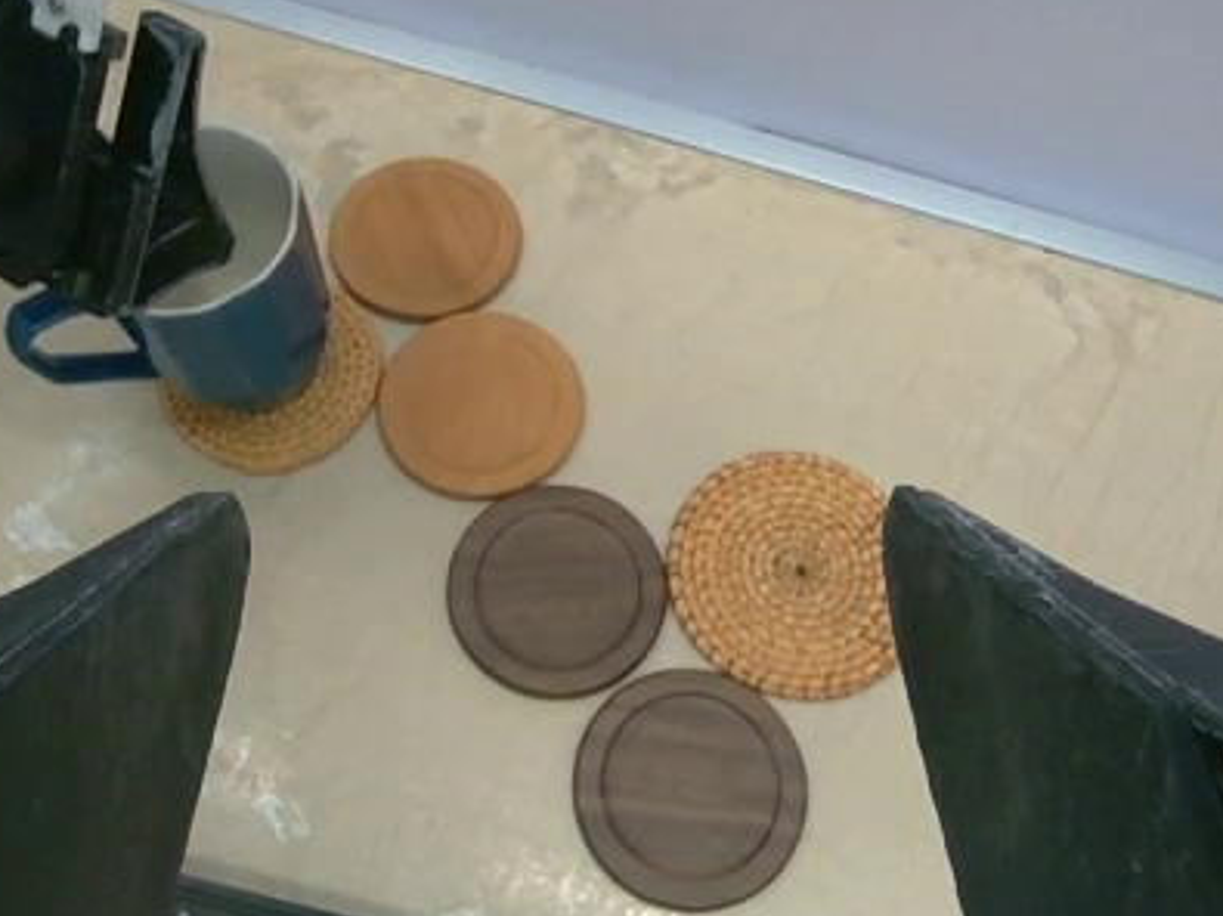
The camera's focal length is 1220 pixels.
[request] What sign is the dark blue cup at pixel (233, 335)'s horizontal offset from centre if rightward counts as positive, negative or positive?
[reply] negative
[request] Panning which way, left or right, would be sensible if you want the dark blue cup centred in the shot?
[reply] left
